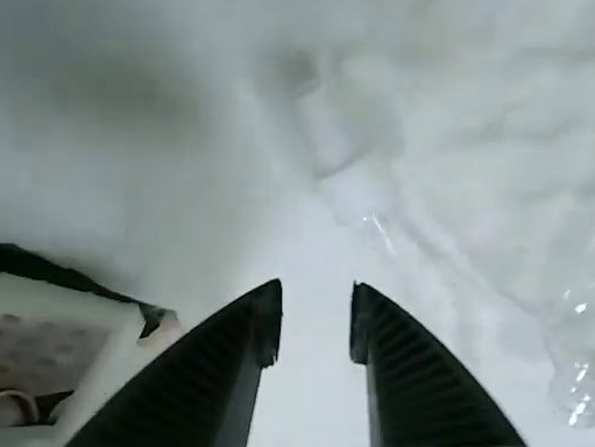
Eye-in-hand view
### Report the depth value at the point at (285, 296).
20.0 centimeters

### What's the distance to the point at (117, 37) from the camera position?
16.8 centimeters

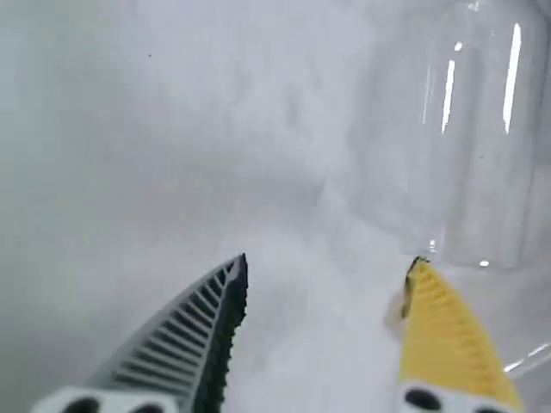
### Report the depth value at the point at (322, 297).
17.0 centimeters

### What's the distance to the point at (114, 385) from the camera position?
7.7 centimeters

